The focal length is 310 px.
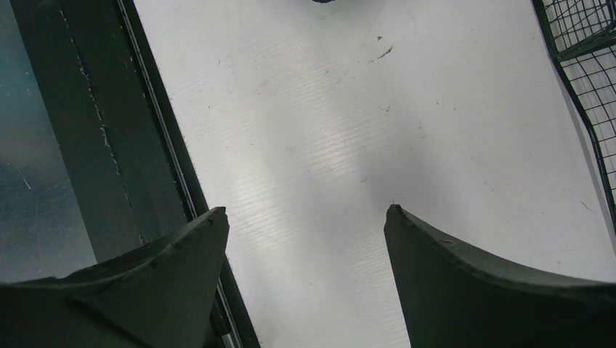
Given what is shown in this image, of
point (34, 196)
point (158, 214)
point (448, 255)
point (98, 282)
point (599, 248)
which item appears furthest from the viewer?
point (34, 196)

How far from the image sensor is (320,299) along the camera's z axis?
328mm

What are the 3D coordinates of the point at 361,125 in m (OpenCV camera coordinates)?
(0.053, -0.052, 0.315)

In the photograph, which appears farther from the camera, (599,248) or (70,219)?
(70,219)

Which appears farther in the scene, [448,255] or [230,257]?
[230,257]

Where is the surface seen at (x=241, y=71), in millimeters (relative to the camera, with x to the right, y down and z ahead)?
(-72, -113, 334)

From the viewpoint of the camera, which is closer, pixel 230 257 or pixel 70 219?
pixel 230 257

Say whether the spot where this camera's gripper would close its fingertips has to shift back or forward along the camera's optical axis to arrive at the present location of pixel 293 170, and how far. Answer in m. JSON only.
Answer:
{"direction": "forward", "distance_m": 0.179}

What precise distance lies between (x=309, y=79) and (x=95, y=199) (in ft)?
0.941

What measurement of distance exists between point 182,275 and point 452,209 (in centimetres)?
27.3

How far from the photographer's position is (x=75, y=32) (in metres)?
0.367

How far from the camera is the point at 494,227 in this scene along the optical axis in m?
0.298

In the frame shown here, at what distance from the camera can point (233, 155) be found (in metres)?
0.339

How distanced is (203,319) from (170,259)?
0.133 ft

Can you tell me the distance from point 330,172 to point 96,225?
285mm

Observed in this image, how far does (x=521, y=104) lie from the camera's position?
0.291m

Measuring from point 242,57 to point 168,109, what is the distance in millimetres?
102

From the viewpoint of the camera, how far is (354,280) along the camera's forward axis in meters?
0.321

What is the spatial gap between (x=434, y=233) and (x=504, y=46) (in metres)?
0.274

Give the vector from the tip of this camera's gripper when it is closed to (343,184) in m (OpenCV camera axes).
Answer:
(0.037, -0.010, 0.171)

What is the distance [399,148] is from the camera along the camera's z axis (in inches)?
12.21

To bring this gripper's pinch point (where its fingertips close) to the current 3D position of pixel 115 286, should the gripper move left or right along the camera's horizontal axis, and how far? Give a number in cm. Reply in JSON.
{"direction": "left", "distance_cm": 3.8}

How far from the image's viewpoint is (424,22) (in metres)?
0.303

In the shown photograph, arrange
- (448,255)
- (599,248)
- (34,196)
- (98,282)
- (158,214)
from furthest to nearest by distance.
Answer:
(34,196)
(158,214)
(599,248)
(448,255)
(98,282)

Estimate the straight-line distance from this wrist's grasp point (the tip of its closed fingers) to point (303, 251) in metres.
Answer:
0.190

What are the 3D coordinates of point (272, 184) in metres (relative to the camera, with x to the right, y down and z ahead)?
(-0.038, 0.008, 0.332)

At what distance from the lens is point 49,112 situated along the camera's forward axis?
376 mm
